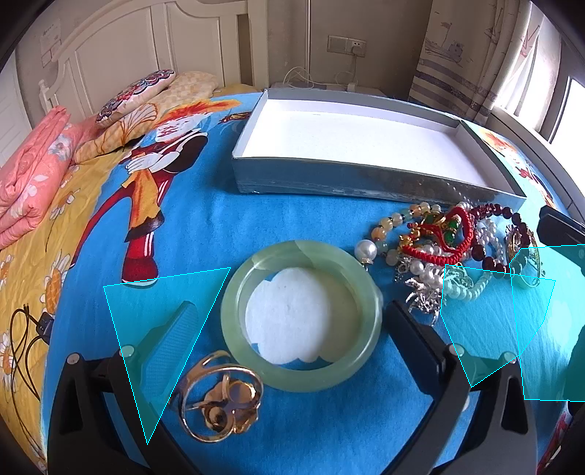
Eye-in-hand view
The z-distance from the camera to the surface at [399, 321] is 9.0 cm.
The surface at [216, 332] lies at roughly 10.8 cm from the camera.
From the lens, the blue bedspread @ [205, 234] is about 14.6 cm away.
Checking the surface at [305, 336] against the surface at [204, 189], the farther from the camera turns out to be the surface at [204, 189].
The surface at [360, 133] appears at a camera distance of 22.6 cm.
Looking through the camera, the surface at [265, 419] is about 8.2 cm away.
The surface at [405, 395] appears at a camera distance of 8.5 cm.
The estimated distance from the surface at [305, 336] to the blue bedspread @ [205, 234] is 9.3 cm.
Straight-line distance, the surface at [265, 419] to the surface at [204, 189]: 16.6 cm.
